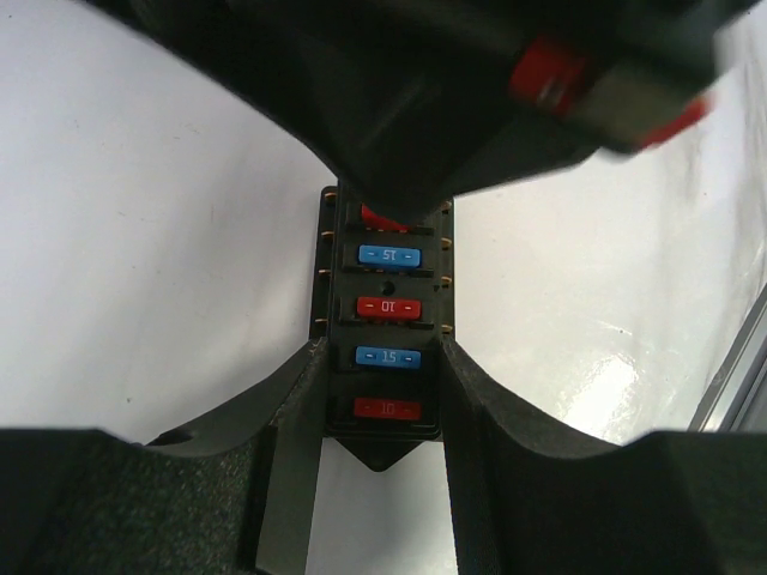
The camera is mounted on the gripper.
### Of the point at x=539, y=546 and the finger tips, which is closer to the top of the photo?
the finger tips

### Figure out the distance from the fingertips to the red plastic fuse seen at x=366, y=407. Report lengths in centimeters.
2 centimetres

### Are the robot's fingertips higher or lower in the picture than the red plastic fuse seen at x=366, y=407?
higher

